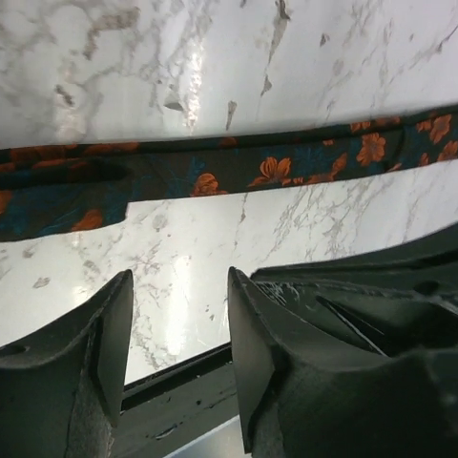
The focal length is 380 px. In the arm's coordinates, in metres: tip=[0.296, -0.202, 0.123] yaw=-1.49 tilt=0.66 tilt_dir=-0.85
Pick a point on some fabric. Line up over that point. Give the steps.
Fabric: at (32, 191)
Where the gripper would land: (106, 206)
Gap right in the image ~ -0.037 m
Gap up in the image ~ 0.018 m
Image right, in the arm's axes = (cos(yaw), sin(yaw)) = (cos(-1.49), sin(-1.49)) = (0.081, -0.997)
Image up, in the arm's axes = (-sin(yaw), cos(yaw)) = (0.997, 0.081)
Move = gap right * image right + gap up * image up = -0.037 * (0.081, -0.997) + 0.018 * (0.997, 0.081) = (0.015, 0.038) m
Goal = tip + move = (0.296, -0.202) + (0.015, 0.038) = (0.311, -0.164) m
Distance to move = sqrt(0.015**2 + 0.038**2) = 0.041 m
Lined up before the move (within 0.02 m)? 0.041 >= 0.02, so no
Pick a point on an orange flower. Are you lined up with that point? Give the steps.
Orange flower: at (372, 152)
Where the gripper would land: (106, 206)
Gap right in the image ~ 0.275 m
Gap up in the image ~ -0.019 m, ignoring height (the point only appears above the landing spot because of the viewpoint)
Image right, in the arm's axes = (cos(yaw), sin(yaw)) = (cos(-1.49), sin(-1.49)) = (0.081, -0.997)
Image up, in the arm's axes = (-sin(yaw), cos(yaw)) = (0.997, 0.081)
Move = gap right * image right + gap up * image up = 0.275 * (0.081, -0.997) + (-0.019) * (0.997, 0.081) = (0.003, -0.276) m
Goal = tip + move = (0.296, -0.202) + (0.003, -0.276) = (0.299, -0.478) m
Distance to move = sqrt(0.003**2 + (-0.276)**2) = 0.276 m
Lined up (within 0.02 m)? 0.276 >= 0.02, so no
